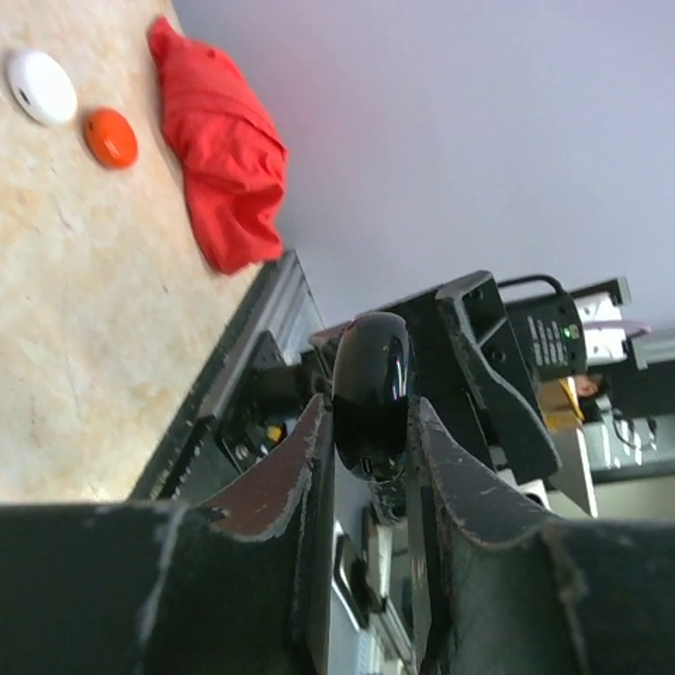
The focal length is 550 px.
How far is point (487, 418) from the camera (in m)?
0.256
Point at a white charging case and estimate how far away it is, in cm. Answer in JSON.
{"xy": [42, 87], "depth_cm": 37.3}
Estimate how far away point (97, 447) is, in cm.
38.3
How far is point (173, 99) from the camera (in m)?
0.538
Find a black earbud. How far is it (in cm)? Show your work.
Pixel: (373, 378)
Edges: (373, 312), (373, 481)
Size in the image = 481 - 312 = 169 px
Actual size ≈ 4.6 cm
Distance from the camera = focal length * actual size / size in the image = 550 * 4.6 / 169 = 15.0 cm
